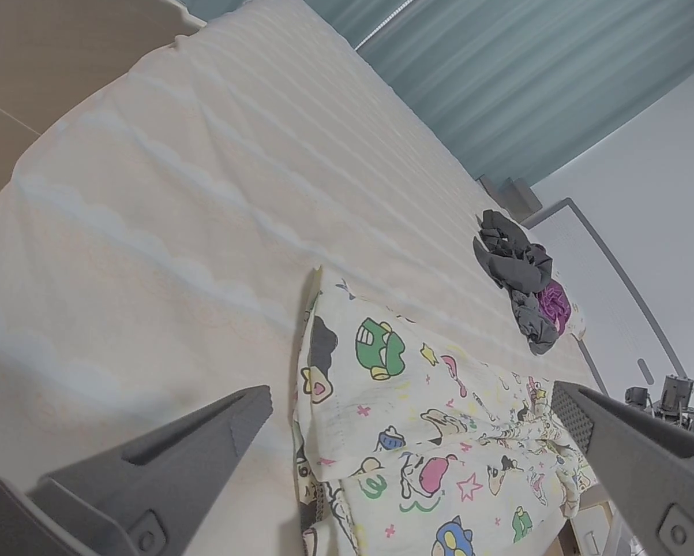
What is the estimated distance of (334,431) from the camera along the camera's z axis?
161 mm

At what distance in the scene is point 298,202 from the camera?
0.284 meters

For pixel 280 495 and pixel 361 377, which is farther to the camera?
pixel 361 377

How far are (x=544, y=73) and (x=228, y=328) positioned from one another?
1956 millimetres

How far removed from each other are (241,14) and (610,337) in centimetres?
203.1

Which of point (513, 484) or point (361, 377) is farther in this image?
point (513, 484)

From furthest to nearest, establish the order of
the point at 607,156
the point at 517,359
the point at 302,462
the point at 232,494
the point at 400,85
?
the point at 607,156 > the point at 400,85 > the point at 517,359 > the point at 302,462 > the point at 232,494

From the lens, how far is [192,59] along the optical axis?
0.266 meters

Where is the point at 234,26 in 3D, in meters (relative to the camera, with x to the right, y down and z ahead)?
(-0.204, -0.394, 0.383)

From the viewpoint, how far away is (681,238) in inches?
40.43

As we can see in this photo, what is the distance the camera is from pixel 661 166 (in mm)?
1161

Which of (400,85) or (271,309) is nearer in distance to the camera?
(271,309)

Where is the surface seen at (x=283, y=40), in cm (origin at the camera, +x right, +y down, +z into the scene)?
(-14.6, -45.5, 48.5)

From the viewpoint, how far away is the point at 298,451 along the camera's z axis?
158 millimetres

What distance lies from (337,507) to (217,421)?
103 millimetres

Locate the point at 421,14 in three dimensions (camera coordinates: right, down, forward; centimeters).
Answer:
(28.8, -120.4, 103.2)

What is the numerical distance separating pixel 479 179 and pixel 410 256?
188.8 centimetres

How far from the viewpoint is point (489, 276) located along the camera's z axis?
2.119 ft

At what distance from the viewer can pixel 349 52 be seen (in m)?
0.887

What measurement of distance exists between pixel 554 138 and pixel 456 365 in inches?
82.61

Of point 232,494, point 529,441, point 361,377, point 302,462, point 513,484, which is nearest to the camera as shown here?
point 232,494

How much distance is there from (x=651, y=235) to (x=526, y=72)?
123.5cm

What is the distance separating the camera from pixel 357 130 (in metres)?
0.505
